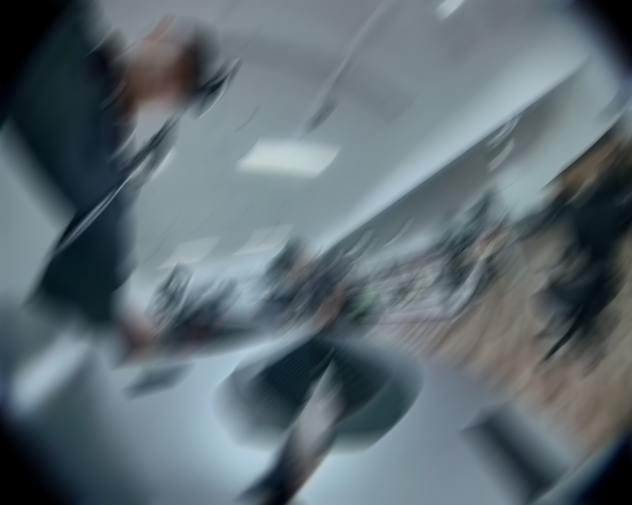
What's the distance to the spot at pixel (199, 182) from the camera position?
I'd say 8.5ft.
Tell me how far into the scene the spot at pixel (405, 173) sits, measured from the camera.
It's 7.5ft away.
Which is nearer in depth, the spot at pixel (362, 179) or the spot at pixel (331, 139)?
The closer one is the spot at pixel (331, 139).
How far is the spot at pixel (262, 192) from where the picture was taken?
Roughly 11.9ft from the viewpoint.
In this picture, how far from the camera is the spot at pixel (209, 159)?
About 7.3ft.
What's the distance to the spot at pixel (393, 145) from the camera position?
The camera is 7.6ft from the spot at pixel (393, 145).
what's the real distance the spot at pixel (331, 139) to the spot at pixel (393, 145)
Approximately 3.8ft.
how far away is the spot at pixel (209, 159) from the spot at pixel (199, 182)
About 2.1ft, straight-line.
